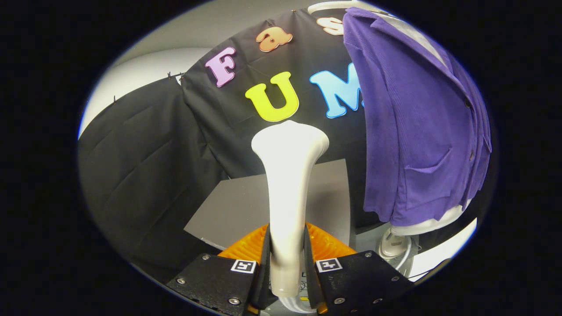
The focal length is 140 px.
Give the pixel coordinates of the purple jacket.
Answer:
[412,123]

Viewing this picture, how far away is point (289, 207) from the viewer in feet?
0.401

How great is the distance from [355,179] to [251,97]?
82.1 cm

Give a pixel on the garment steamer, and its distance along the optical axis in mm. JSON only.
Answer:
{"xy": [288, 176], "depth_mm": 128}

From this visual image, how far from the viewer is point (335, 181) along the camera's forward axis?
0.950 ft

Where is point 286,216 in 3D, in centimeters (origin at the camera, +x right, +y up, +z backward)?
(0.1, -5.3, -11.9)

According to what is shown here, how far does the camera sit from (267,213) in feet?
0.966

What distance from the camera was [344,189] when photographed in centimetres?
25.8

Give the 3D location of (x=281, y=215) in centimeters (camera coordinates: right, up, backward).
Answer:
(-0.3, -5.2, -12.0)

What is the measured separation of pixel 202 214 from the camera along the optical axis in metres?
0.393

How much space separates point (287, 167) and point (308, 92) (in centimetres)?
68.1

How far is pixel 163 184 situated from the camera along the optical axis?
2.115 ft

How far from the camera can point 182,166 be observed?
0.778 metres

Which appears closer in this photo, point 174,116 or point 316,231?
point 316,231

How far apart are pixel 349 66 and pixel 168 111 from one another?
1.140 m

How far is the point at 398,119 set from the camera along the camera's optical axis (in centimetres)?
15.7

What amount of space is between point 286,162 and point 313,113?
0.656 meters

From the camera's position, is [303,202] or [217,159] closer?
[303,202]

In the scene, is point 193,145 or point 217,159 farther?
point 217,159
